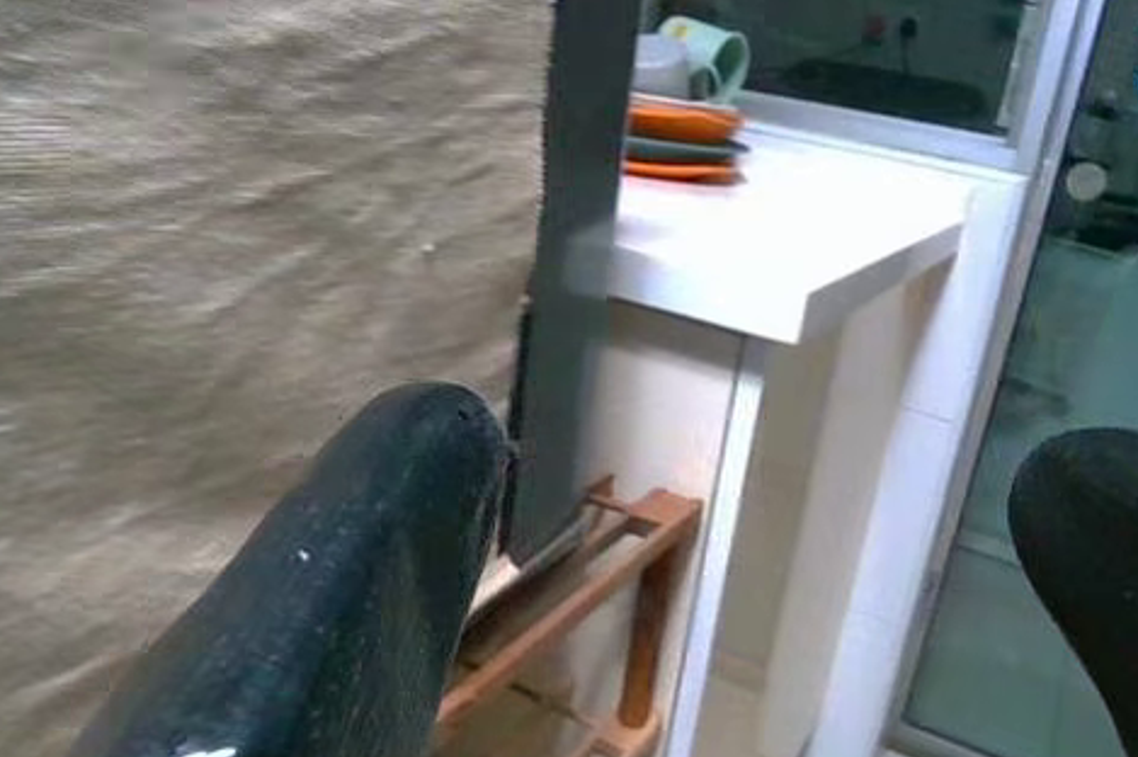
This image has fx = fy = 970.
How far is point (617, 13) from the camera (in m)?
0.43
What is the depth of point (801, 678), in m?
0.97
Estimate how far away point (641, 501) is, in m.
0.63
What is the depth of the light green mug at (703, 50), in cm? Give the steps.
Physical span ≈ 6.6 cm
Edge pixels: (693, 87), (711, 24)
Apparent span = sqrt((711 - 693)^2 + (87 - 24)^2) = 66 px
Depth = focal length * physical span / apparent span = 970 * 6.6 / 66 = 97.0 cm
